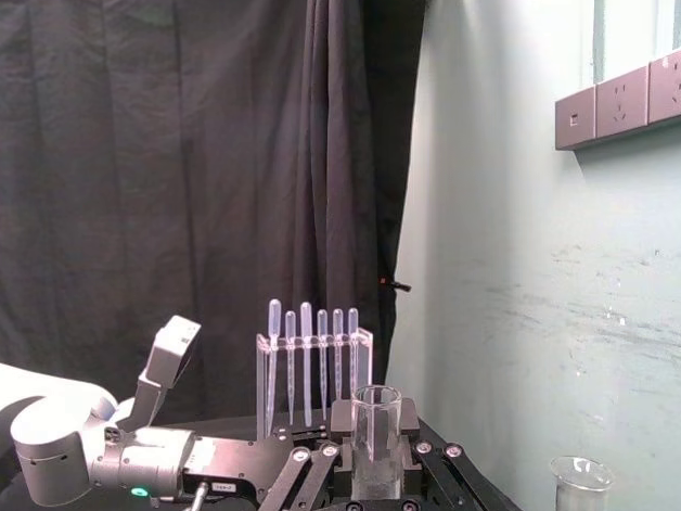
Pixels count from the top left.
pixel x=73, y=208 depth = 121 cm
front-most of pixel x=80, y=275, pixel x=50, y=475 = pixel x=50, y=475
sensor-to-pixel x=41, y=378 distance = 44 cm
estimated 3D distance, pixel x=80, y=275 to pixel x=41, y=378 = 89 cm
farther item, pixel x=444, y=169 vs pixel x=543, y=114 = pixel x=444, y=169
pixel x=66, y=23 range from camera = 119 cm
